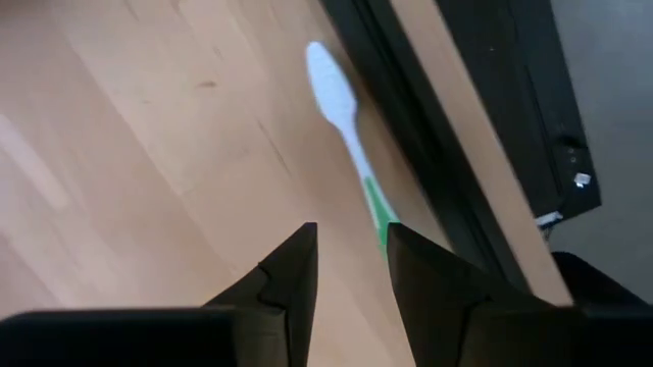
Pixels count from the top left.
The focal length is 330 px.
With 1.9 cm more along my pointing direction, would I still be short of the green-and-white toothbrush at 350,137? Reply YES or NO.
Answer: YES
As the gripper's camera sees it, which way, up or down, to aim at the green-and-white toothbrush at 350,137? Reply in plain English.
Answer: Go up to aim at the green-and-white toothbrush at 350,137.
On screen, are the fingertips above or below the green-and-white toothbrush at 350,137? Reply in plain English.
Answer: The fingertips appear below the green-and-white toothbrush at 350,137 in the 2D image.
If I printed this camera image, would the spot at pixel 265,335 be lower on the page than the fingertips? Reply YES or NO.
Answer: YES.
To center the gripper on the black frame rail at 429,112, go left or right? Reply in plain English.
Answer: right
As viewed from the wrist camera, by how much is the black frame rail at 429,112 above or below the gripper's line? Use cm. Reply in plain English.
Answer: Move 3.6 cm up.
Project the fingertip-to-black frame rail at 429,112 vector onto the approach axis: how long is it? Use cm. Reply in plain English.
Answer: I'd say 2.8 cm.
